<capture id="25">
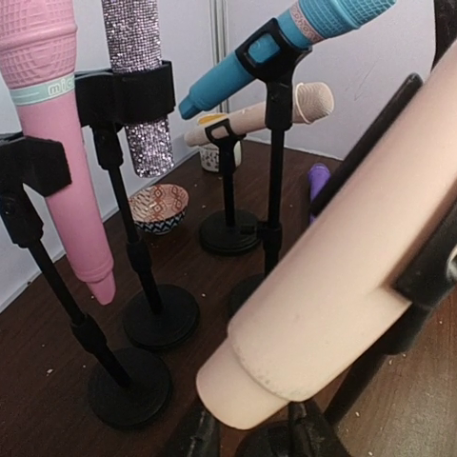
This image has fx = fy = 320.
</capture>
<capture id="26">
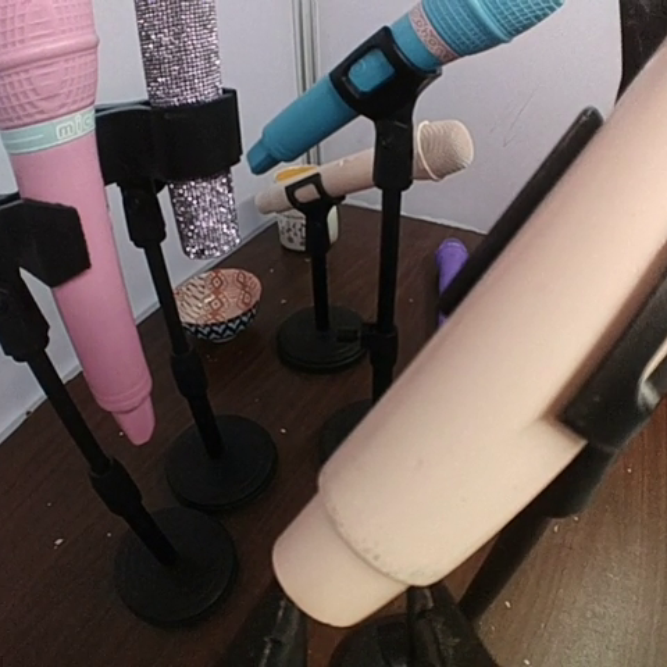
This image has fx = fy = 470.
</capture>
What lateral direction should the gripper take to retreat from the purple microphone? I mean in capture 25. right
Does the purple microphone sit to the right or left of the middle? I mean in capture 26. left
